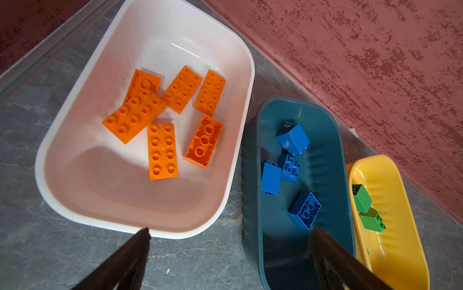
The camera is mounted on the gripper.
Going by the image alone, is the yellow tub seen at column 391, row 251 on the right or the left of the teal-blue tub seen at column 253, row 190?
Right
If the white tub seen at column 75, row 208 stays put, does the teal-blue tub seen at column 253, row 190 need a nudge closer to the camera or farther from the camera to meet it?
Closer
If the teal-blue tub seen at column 253, row 190 is the reference, is the yellow tub seen at column 391, row 251 farther from the camera or closer?
Farther
With respect to the teal-blue tub seen at column 253, row 190, is the white tub seen at column 75, row 208 on the right or the left as seen in the photo?
Left
Which vertical direction in the image should the gripper move in to avoid contact with the yellow tub seen at column 391, row 251?
Up
Does the teal-blue tub seen at column 253, row 190 need to move down or up in the image so that it reaches the yellow tub seen at column 391, row 251?
Down
